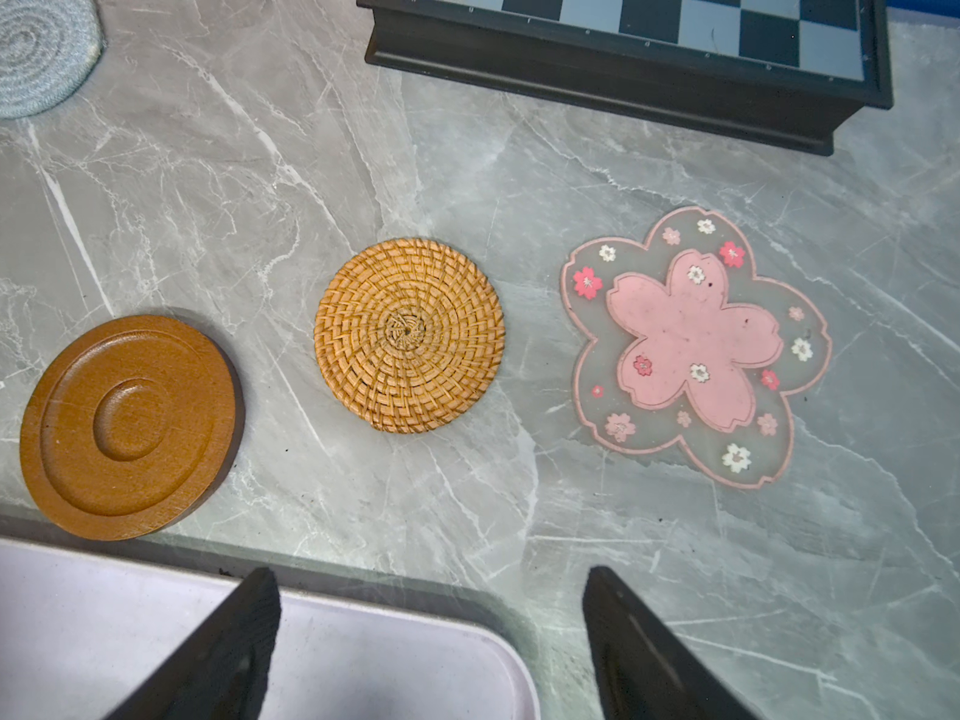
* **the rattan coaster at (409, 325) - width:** 11 centimeters
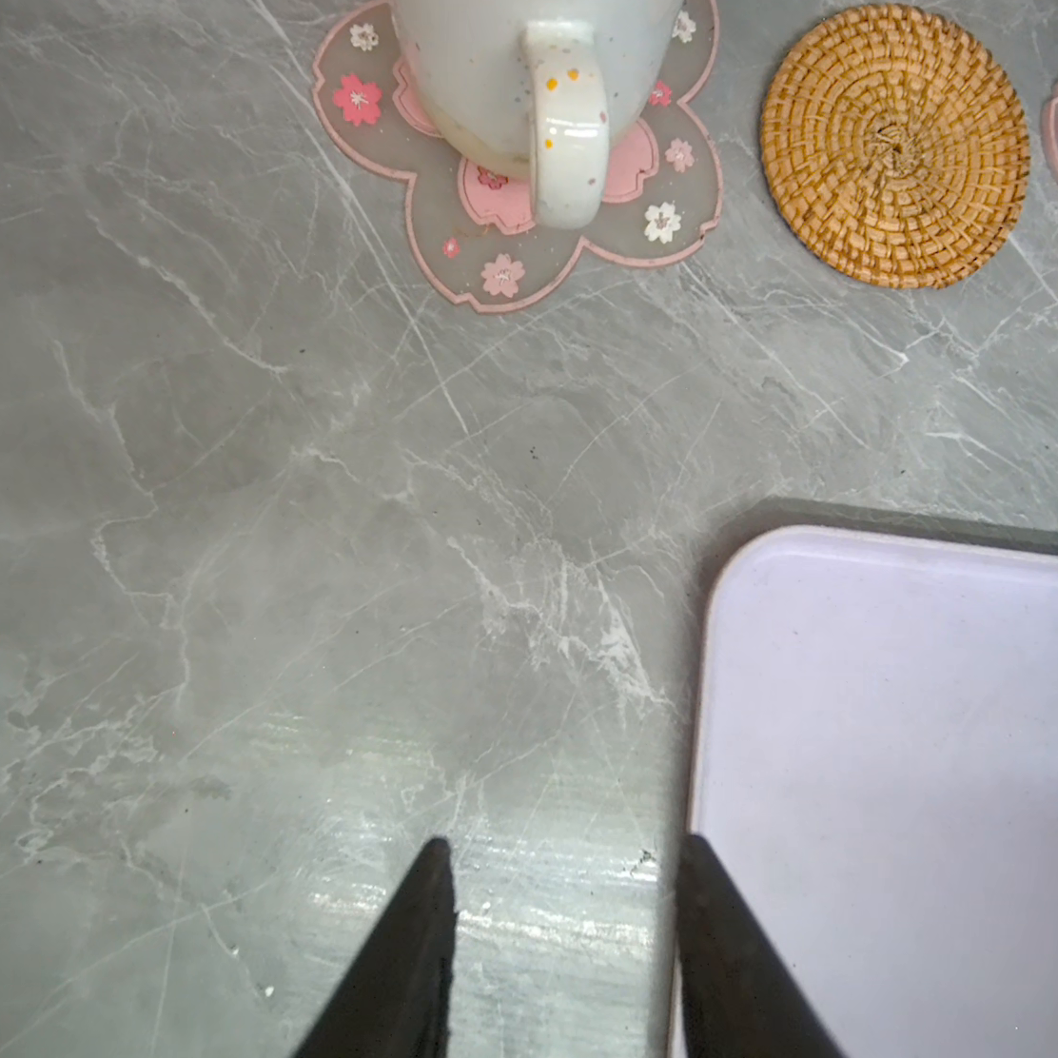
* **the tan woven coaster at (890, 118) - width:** 11 centimeters
